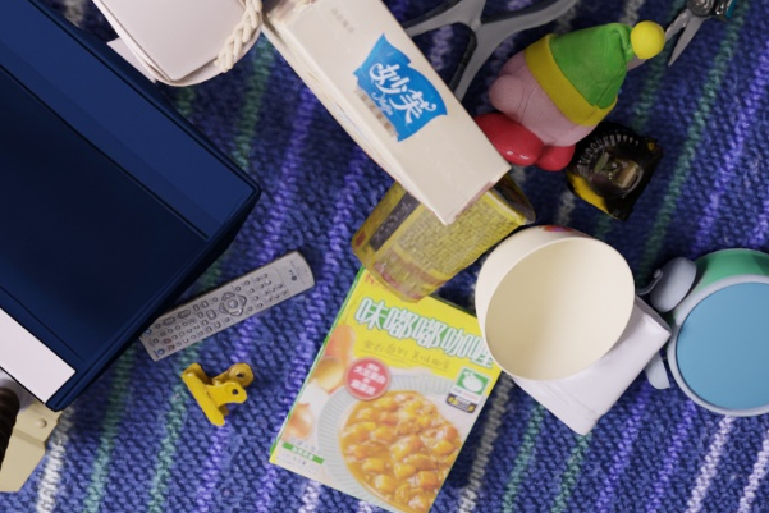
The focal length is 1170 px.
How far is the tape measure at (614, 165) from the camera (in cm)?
88.0
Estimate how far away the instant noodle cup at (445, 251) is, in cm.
84.0
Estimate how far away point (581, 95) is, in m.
0.772
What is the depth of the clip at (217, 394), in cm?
88.9
